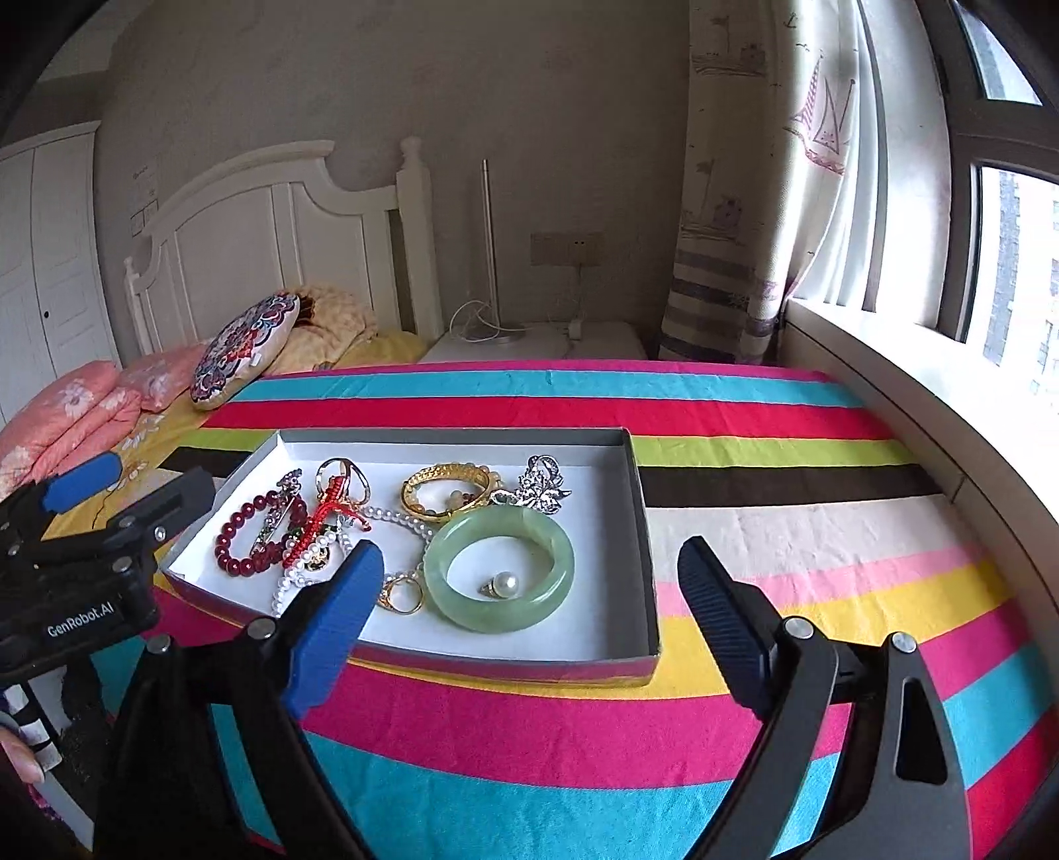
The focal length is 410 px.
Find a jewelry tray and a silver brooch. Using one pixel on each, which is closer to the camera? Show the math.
Jewelry tray: at (601, 637), depth ≈ 17.7 cm
Silver brooch: at (538, 491), depth ≈ 25.6 cm
Depths: 17.7 < 25.6
Closer: jewelry tray
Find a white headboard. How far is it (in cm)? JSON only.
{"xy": [266, 222], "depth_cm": 94.8}
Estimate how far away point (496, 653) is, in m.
0.17
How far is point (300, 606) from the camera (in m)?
0.08
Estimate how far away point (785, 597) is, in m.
0.18
